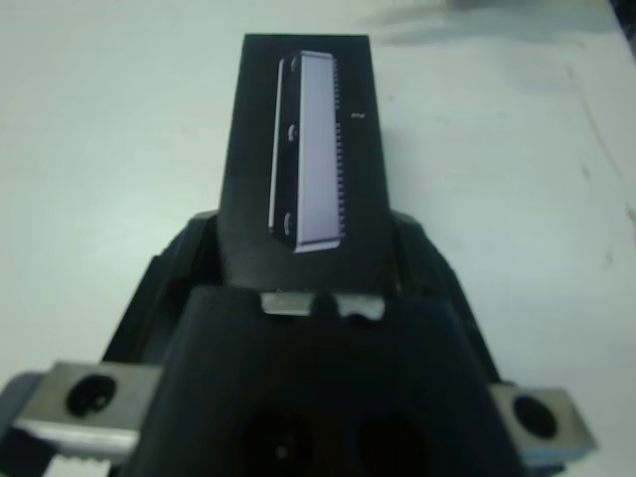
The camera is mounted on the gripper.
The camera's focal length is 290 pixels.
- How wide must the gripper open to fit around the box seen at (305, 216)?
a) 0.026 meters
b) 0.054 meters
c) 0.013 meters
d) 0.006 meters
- b
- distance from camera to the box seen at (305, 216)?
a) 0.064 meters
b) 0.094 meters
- b
